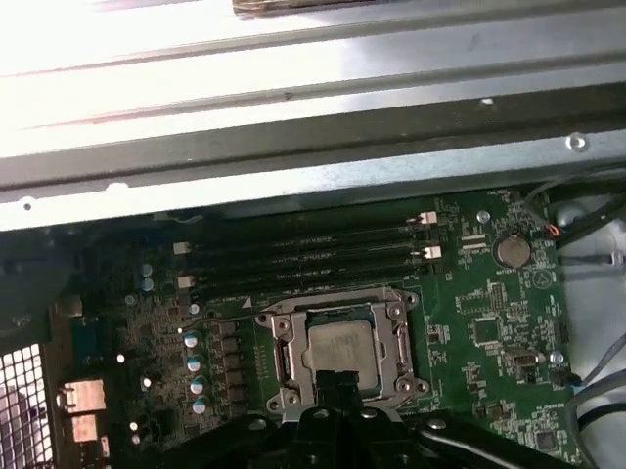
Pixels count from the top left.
Operator: Which object has the greater depth, the point at (458, 422) or the point at (433, 405)? Format: JSON
Robot: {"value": "point at (433, 405)"}
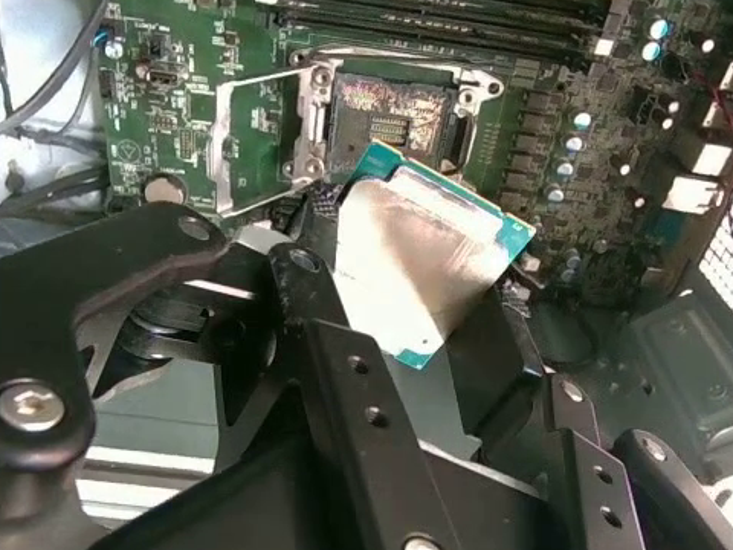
Operator: Which object has the greater depth, the point at (187, 90) or the point at (98, 208)? Format: JSON
Robot: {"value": "point at (98, 208)"}
